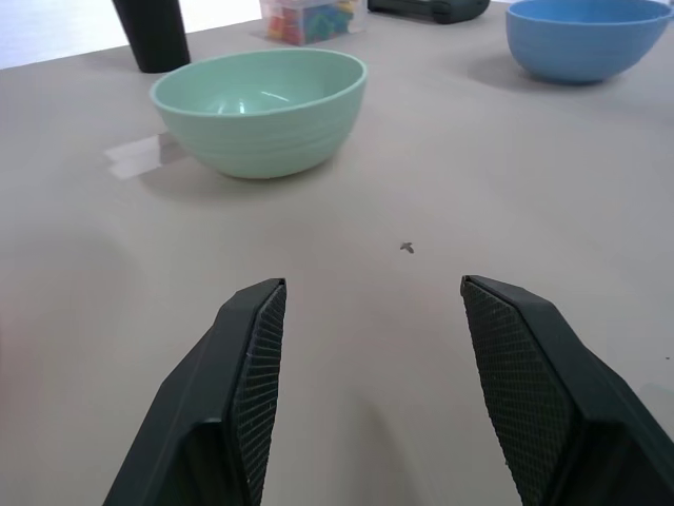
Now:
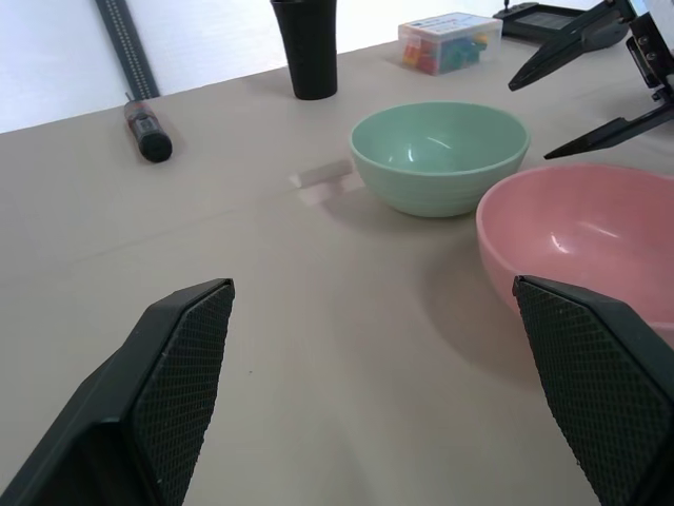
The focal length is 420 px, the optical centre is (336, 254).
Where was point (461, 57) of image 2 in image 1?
[328, 27]
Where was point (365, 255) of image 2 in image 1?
[180, 231]
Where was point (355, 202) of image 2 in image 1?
[182, 172]
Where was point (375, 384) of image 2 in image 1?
hidden
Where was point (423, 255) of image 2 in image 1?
[252, 223]
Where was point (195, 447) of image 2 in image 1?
on the gripper
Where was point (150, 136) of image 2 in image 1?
out of view
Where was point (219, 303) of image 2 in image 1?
on the gripper
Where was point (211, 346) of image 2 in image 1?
on the gripper
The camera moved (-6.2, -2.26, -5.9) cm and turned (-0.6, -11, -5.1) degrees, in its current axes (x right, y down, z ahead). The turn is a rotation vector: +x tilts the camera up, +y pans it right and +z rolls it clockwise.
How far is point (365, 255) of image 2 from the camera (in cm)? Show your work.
In image 1: (180, 231)
Lens distortion: small
Corrected for the turn = (180, 231) rotated by (0.6, 11, 5.1) degrees = (269, 218)
Disparity in x = 269 - 365 = -96 px
Pixels from centre = 269 - 336 = -67 px
Depth = (focal length * move right - pixels from centre * move ahead) / disparity = (420 * (-6.2) - (-67) * (-5.9)) / (-96) = (-2604 - 395.3) / (-96) = -2999.3 / (-96) = 31.2 cm
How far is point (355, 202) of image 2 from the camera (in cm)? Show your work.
In image 1: (182, 172)
Lens distortion: small
Corrected for the turn = (182, 172) rotated by (0.6, 11, 5.1) degrees = (276, 162)
Disparity in x = 276 - 355 = -79 px
Pixels from centre = 276 - 336 = -60 px
Depth = (focal length * move right - pixels from centre * move ahead) / disparity = (420 * (-6.2) - (-60) * (-5.9)) / (-79) = (-2604 - 354) / (-79) = -2958 / (-79) = 37.4 cm
